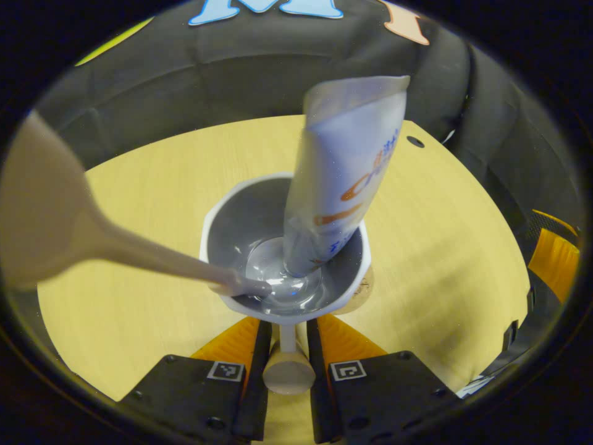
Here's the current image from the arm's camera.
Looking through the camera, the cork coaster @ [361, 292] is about 222 mm away.
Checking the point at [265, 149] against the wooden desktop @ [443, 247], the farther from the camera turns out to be the point at [265, 149].
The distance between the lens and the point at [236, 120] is 453 mm.
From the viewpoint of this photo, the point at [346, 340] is 87 mm away.
